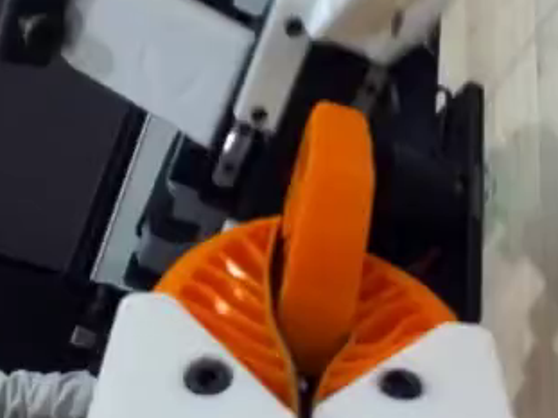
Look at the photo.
Q: How much farther into the scene does the spot at (x=270, y=196) lie than the spot at (x=314, y=345)?
A: About 13.5cm.
Q: Tell me the distance between the camera and the spot at (x=60, y=221).
A: About 191.6cm.
Q: How far does the spot at (x=58, y=219) lie from the point of view of this shot?
A: About 191.4cm.
Q: Give me the range from the camera to the spot at (x=334, y=379).
A: About 15.3cm.
Q: What distance separates the spot at (x=503, y=341) from the camera?
A: About 38.1cm.
Q: How much distance lies between the spot at (x=503, y=341) and the spot at (x=314, y=345), point to point?
A: About 25.1cm.
Q: What's the distance from my viewpoint to the spot at (x=49, y=162)?
A: About 191.7cm.
